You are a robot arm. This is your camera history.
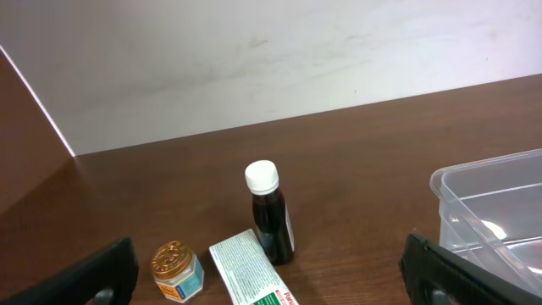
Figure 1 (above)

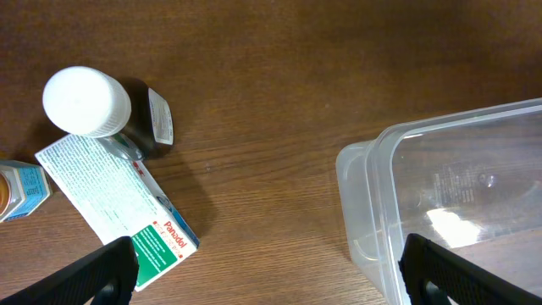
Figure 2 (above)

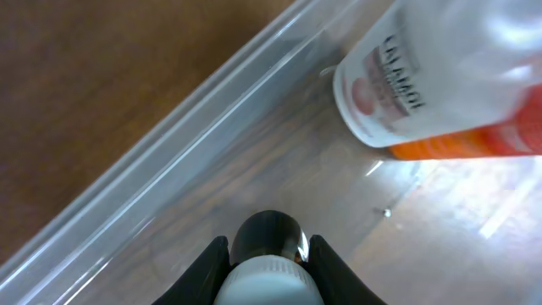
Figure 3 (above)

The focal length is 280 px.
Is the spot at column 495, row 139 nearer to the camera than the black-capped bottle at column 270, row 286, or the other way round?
The black-capped bottle at column 270, row 286.
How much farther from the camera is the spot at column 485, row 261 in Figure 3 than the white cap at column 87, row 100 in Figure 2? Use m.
0.080 m.
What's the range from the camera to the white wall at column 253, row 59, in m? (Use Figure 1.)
0.571 m.
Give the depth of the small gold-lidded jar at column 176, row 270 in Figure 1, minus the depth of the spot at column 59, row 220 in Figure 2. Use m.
0.041 m.
